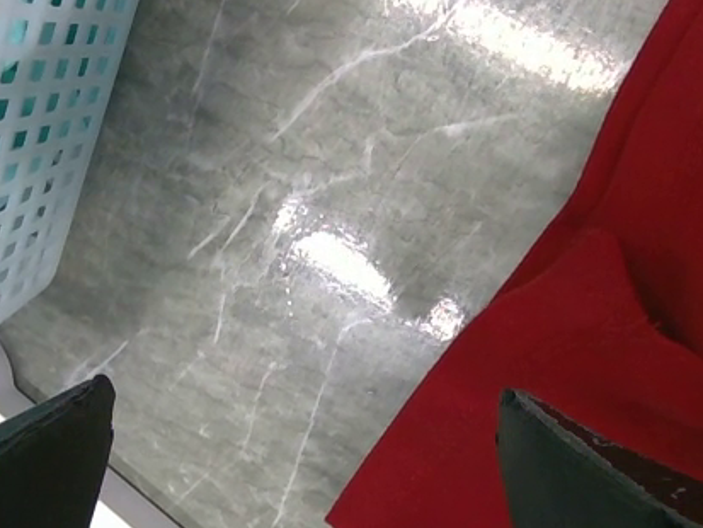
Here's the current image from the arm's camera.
what's the forward distance to the red cloth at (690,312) from the fingertips along the gripper's pointing direction
(A) 25 mm
(B) 8 mm
(C) 45 mm
(D) 14 mm
C
how much to nudge the hand left or right for the red cloth
(A) right: 110 mm
(B) left: 110 mm
A
